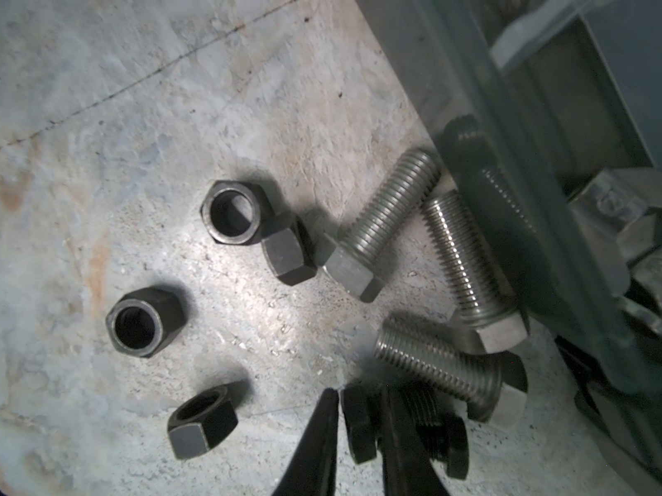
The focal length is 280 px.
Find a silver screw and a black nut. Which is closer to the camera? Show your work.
Silver screw: at (347, 257), depth ~ 8.4 cm
Black nut: at (145, 319), depth ~ 10.4 cm
Depths: 8.4 < 10.4
Closer to the camera: silver screw
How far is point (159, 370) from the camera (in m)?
0.11
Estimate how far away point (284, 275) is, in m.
0.09
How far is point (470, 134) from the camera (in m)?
0.07
